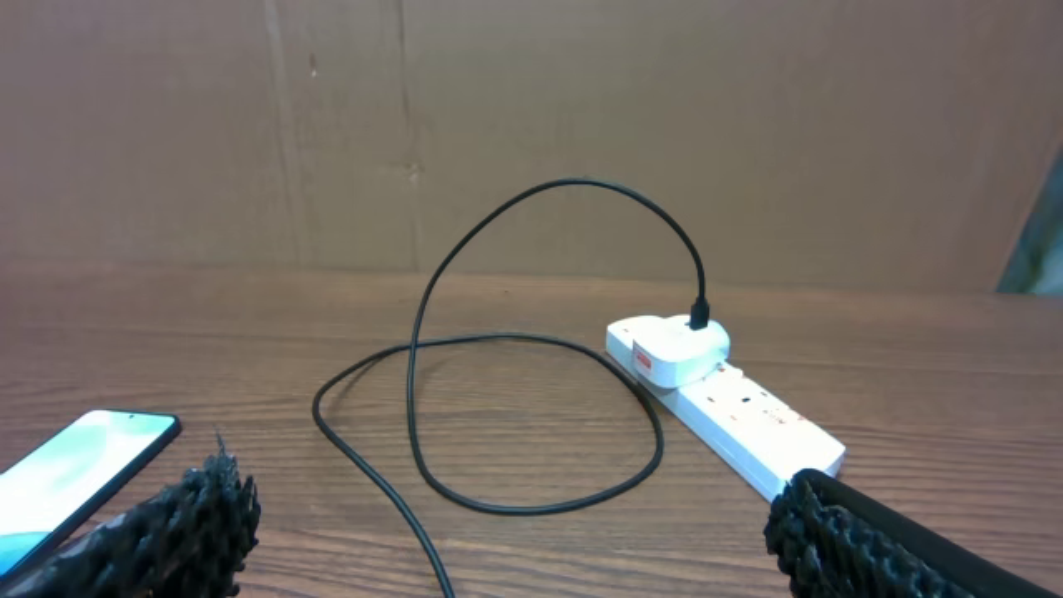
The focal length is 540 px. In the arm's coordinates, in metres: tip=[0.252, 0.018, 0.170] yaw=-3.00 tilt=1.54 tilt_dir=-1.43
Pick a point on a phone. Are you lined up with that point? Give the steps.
Phone: pixel (72, 474)
Where the gripper would land if lowered vertically: below the picture
Error right in the picture: about -0.285 m
Error up in the picture: about 0.179 m
Picture right, in the arm's axes = (cos(yaw), sin(yaw)) = (cos(-3.00), sin(-3.00)) = (-0.990, -0.141)
Picture up, in the arm's axes = (-sin(yaw), cos(yaw)) = (0.141, -0.990)
Move = error right * picture right + error up * picture up = -0.285 * (-0.990, -0.141) + 0.179 * (0.141, -0.990) = (0.307, -0.137) m
New position = tip + move = (0.252, 0.018) + (0.307, -0.137) = (0.559, -0.119) m
Distance to move = sqrt(0.307^2 + (-0.137)^2) = 0.336 m
Lined up (within 0.02 m)? 0.336 >= 0.02, so no
